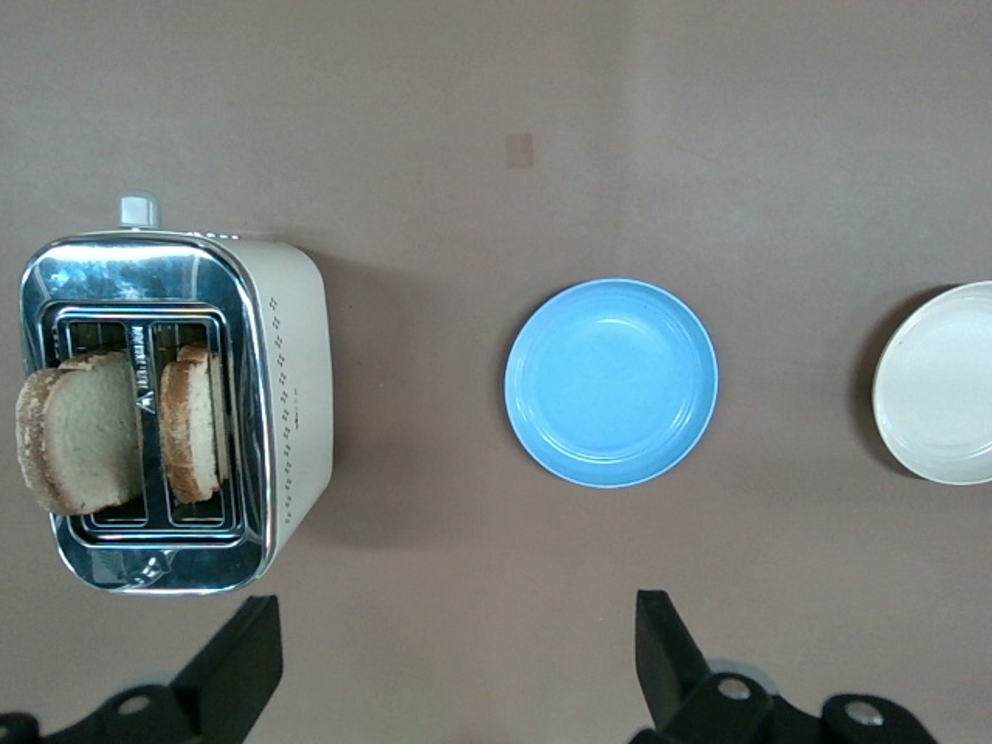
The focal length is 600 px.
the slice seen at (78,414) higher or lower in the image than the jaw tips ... higher
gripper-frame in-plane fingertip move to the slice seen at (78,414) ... left 25.2 centimetres; up 2.2 centimetres
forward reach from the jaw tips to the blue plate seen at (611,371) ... 41.0 centimetres
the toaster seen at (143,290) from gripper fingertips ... 32.2 centimetres
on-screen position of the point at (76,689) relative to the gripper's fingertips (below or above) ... below
